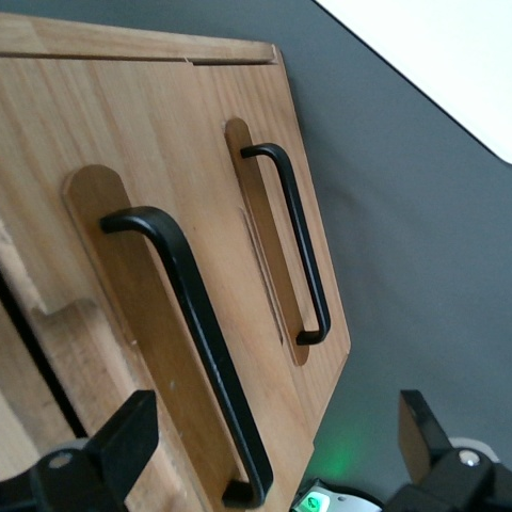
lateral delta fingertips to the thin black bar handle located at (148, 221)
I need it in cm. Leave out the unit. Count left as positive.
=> +5.1
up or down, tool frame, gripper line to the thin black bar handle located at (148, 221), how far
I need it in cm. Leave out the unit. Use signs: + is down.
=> -6.6
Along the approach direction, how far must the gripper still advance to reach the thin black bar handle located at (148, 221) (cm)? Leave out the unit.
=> 1.7
